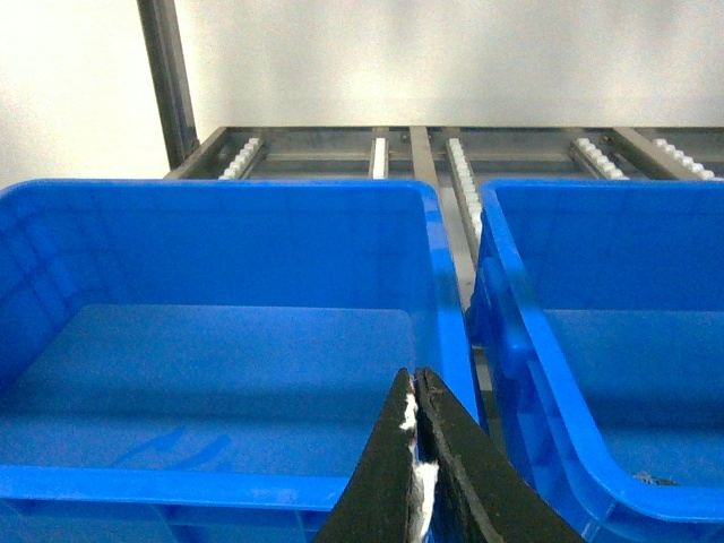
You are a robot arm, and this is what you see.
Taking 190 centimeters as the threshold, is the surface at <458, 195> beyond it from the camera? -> no
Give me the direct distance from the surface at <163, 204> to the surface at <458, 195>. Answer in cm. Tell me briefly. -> My estimate is 54.9 centimeters.
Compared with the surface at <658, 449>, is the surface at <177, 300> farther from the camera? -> yes
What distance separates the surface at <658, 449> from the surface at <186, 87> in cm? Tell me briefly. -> 93.0 centimeters or so.
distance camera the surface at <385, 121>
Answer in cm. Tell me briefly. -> About 103.1 centimeters.
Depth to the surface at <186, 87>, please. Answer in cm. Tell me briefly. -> Somewhere near 86.8 centimeters.
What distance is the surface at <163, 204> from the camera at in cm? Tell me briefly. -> 45.2 centimeters or so.
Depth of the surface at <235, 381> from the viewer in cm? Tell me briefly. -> The depth is 44.7 centimeters.
